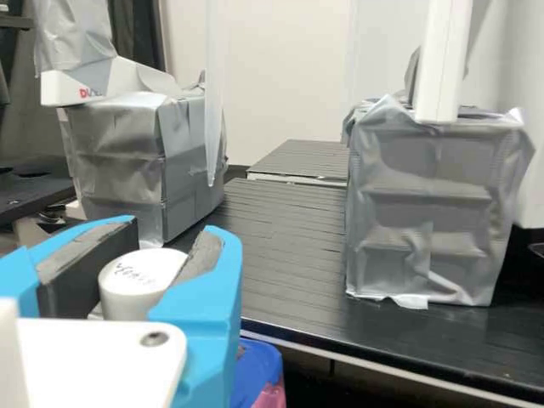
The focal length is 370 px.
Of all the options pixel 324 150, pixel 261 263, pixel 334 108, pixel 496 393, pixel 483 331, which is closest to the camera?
pixel 496 393

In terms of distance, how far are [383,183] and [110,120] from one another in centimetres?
20.2

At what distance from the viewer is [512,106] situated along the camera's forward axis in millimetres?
234

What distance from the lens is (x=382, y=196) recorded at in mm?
212

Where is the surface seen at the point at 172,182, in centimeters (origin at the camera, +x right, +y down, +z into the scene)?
(-8.0, -1.7, 29.0)

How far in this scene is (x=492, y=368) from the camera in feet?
0.590

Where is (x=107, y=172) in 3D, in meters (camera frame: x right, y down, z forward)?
(-0.132, -0.025, 0.293)

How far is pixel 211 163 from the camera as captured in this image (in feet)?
0.809

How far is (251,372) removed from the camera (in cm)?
18.9

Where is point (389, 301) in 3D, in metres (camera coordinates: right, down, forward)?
(0.070, 0.060, 0.229)

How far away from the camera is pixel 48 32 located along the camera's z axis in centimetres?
25.9

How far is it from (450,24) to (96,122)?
24.4cm

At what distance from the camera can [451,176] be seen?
20.1 centimetres

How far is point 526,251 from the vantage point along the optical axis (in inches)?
9.21

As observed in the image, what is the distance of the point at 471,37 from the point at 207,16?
18.4cm

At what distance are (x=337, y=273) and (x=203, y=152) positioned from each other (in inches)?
6.13

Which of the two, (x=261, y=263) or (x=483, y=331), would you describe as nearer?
(x=483, y=331)

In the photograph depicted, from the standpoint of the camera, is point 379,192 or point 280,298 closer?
point 379,192

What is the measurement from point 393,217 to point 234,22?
3.040 ft

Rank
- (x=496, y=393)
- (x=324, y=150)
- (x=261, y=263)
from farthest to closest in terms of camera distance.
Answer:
1. (x=324, y=150)
2. (x=261, y=263)
3. (x=496, y=393)

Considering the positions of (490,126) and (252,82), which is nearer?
(490,126)

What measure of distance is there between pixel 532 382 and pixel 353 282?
99 millimetres

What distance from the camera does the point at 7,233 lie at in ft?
1.289
